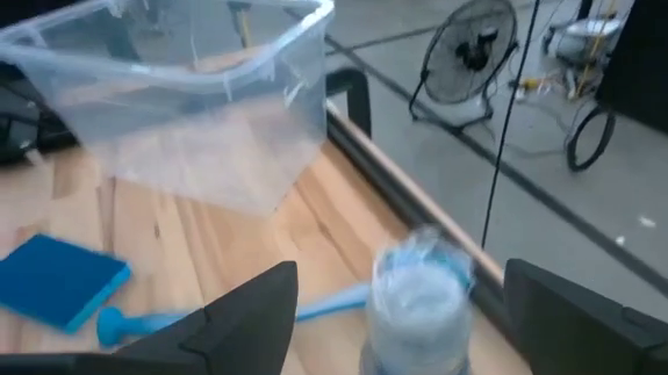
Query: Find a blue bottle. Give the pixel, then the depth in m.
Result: (419, 319), 0.098 metres
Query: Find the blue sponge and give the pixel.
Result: (58, 279)
